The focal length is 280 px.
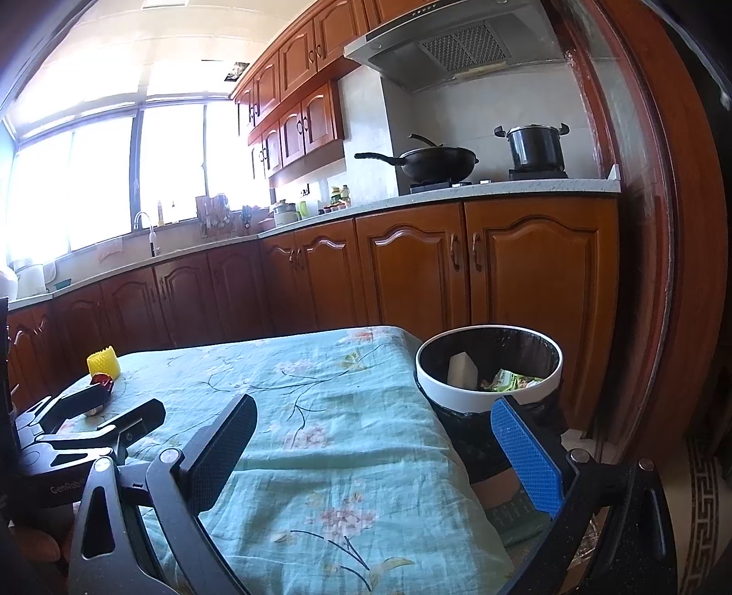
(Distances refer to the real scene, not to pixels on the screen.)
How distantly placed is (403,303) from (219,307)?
1.17 meters

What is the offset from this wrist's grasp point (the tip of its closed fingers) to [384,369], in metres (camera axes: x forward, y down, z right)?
(0.262, 0.042, 0.017)

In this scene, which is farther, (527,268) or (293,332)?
(293,332)

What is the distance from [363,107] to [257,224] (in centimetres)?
125.4

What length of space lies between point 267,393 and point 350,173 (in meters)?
1.35

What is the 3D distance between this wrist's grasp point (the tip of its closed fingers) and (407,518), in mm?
119

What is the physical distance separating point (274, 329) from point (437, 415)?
67.04 inches

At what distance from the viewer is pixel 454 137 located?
46.69 inches

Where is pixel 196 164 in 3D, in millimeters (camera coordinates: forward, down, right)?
(1797, -1268, -1493)

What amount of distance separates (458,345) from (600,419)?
0.76 meters

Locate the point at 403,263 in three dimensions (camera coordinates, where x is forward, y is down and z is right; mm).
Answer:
(965, -174, 110)

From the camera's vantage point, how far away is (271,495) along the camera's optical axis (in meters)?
0.19

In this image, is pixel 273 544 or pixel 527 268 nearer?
pixel 273 544

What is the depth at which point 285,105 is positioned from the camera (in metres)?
1.45

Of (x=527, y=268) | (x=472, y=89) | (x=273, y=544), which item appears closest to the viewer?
(x=273, y=544)

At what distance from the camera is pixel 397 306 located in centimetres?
104.4

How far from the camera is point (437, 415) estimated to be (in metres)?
0.31

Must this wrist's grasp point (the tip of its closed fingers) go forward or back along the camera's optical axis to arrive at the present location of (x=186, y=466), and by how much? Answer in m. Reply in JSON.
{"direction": "back", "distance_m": 0.070}

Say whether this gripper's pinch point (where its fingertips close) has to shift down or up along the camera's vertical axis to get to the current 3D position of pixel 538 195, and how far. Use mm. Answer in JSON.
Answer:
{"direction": "up", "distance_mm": 343}

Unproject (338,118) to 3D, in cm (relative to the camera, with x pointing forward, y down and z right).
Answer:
(130.3, -109.9, -18.7)

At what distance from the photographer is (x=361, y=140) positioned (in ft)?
4.19

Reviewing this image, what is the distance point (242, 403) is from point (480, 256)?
0.79 metres

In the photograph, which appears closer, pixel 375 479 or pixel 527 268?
pixel 375 479

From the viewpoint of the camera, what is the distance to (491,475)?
0.30 m

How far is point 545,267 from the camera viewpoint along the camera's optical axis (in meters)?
0.64

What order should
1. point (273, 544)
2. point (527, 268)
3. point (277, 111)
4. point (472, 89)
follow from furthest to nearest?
point (277, 111)
point (472, 89)
point (527, 268)
point (273, 544)

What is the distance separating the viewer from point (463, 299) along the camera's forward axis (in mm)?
843
